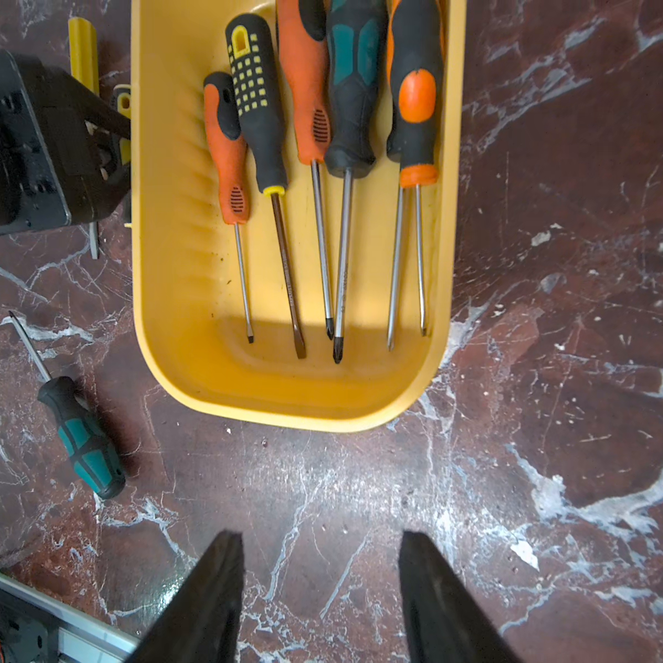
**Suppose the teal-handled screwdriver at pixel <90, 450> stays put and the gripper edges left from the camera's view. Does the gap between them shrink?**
Yes

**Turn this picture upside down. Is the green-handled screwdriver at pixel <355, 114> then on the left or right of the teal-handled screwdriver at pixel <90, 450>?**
Left

